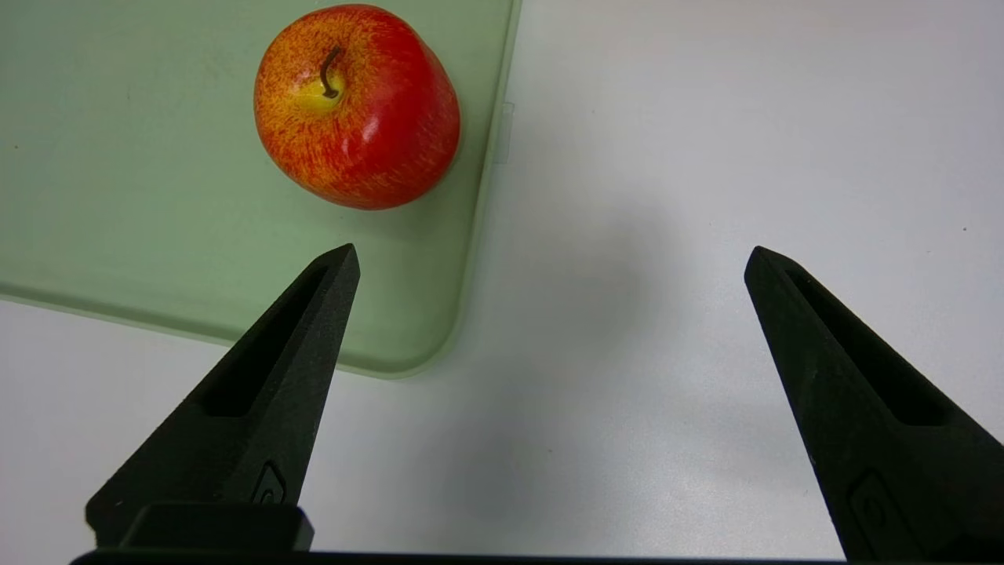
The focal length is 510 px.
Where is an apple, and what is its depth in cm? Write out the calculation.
Pixel: (357, 108)
Edges: (284, 172), (427, 48)
Size in pixels = √((427 - 284)² + (172 - 48)²) = 189 px
Physical size ≈ 7.3 cm
Distance = focal length × physical size / size in pixels = 510 × 7.3 / 189 = 19.7 cm
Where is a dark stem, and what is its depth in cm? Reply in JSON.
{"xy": [329, 92], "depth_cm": 19.6}
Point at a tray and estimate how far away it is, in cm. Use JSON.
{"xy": [161, 232], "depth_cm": 27.5}
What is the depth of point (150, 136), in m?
0.283
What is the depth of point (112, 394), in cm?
27.1
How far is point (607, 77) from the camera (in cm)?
24.2
